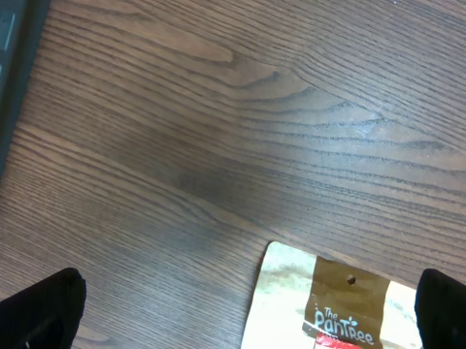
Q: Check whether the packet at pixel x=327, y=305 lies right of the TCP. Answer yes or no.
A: Yes
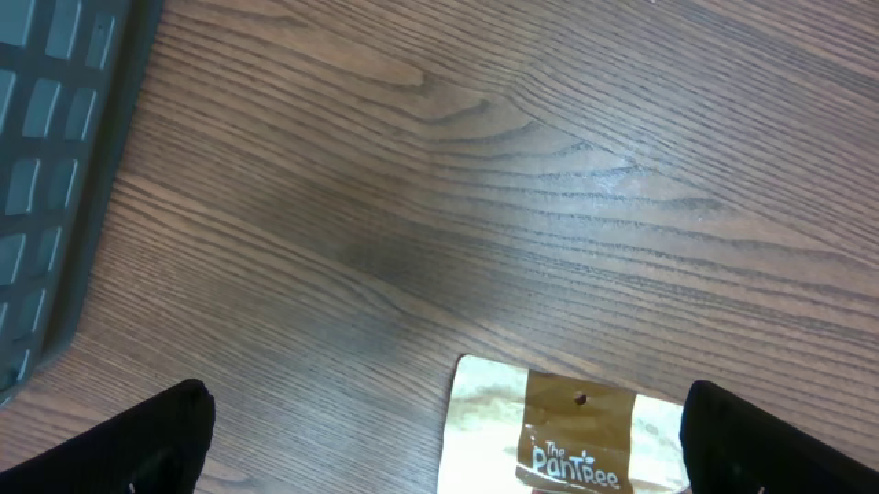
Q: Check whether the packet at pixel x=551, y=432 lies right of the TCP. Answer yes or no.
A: Yes
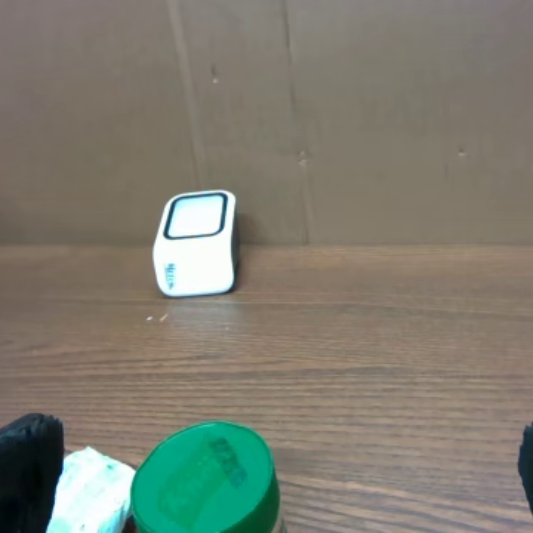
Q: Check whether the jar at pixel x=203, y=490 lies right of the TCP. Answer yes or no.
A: No
